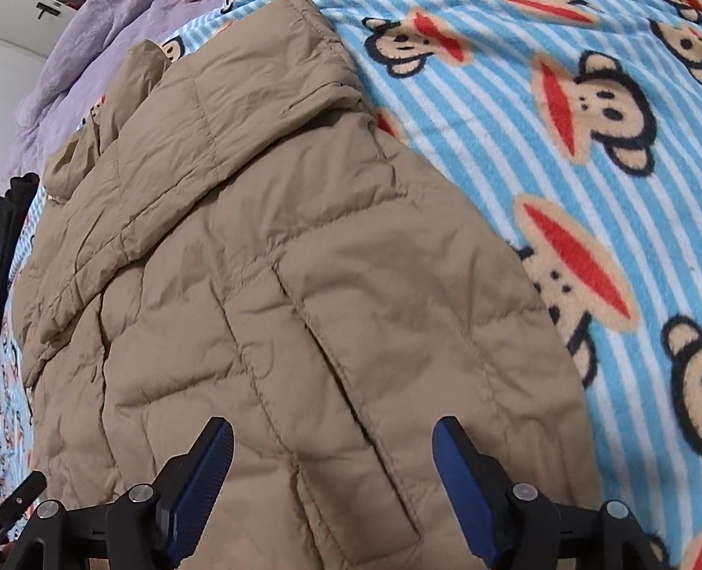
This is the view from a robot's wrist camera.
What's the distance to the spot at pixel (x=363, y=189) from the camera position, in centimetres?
roughly 16.6 cm
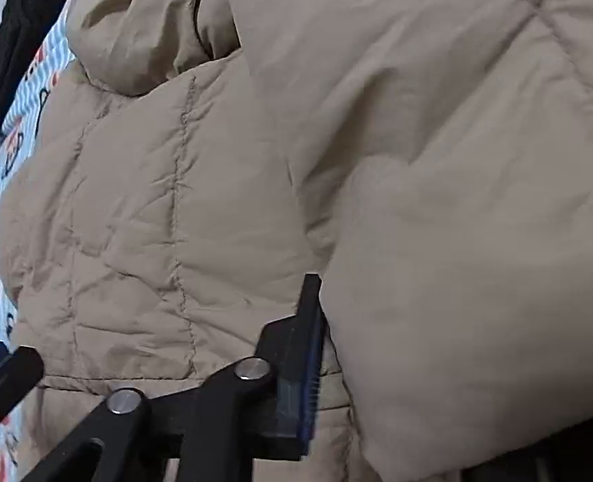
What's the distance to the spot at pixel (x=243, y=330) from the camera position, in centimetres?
roughly 13.4 cm
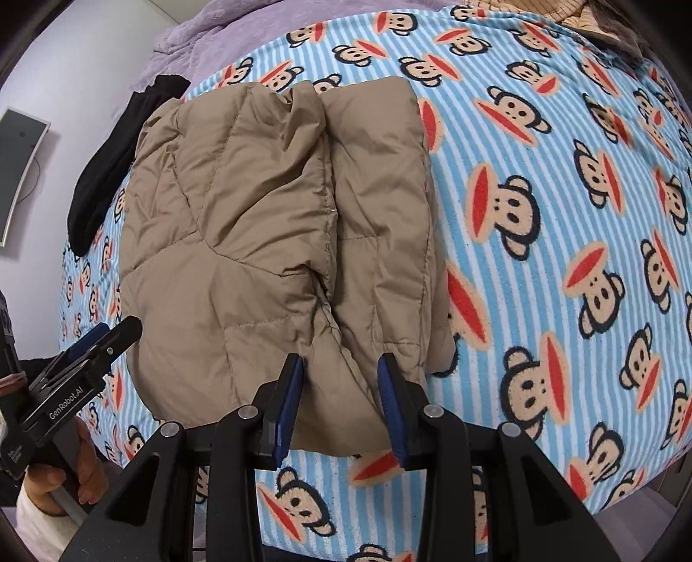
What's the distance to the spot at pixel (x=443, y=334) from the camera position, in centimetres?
roughly 18.9 cm
